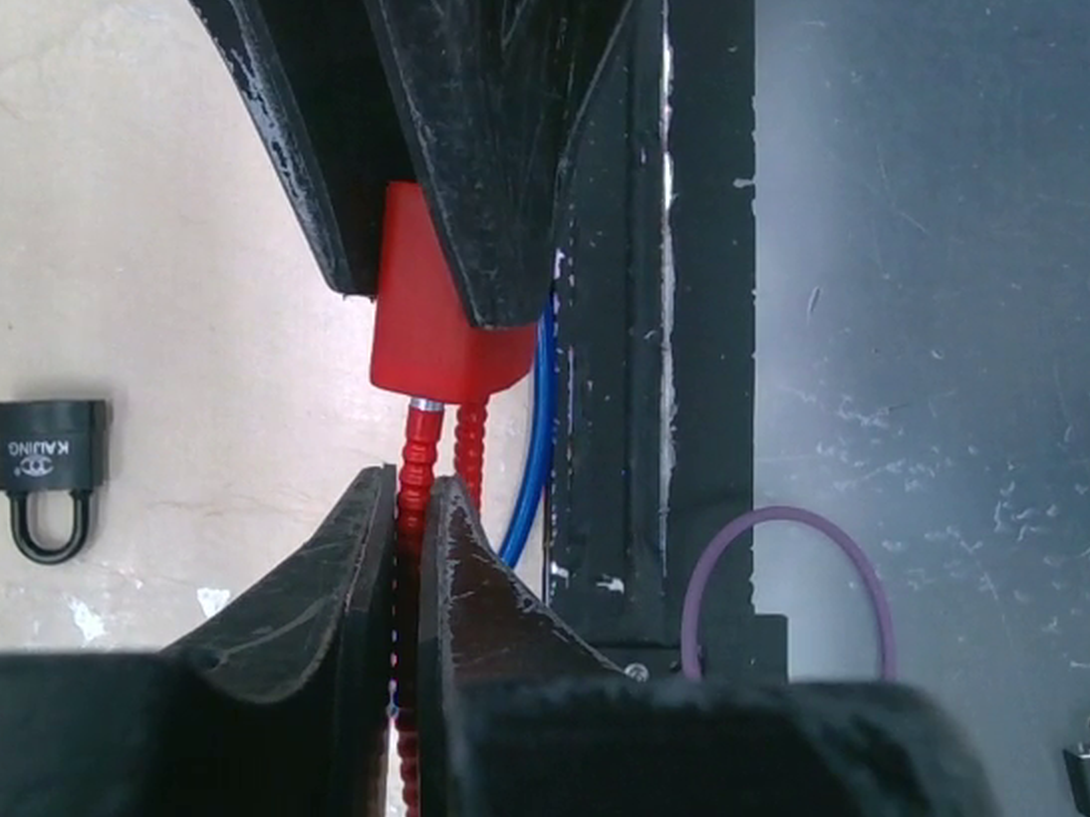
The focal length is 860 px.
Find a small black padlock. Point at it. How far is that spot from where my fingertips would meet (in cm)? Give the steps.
Where the fingertips would meet: pixel (413, 491), depth ~ 14.8 cm
Small black padlock: pixel (50, 431), depth ~ 44.7 cm
Forward = object depth - fingertip depth = 44.7 - 14.8 = 29.9 cm
Right of the fingertips ~ -20.7 cm
Down from the fingertips ~ 1.8 cm
Distance = sqrt(forward**2 + right**2 + down**2) = sqrt(29.9**2 + (-20.7)**2 + 1.8**2) = 36.4 cm
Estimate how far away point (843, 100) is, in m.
0.479
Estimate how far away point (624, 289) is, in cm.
47.4
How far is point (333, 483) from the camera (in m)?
0.471
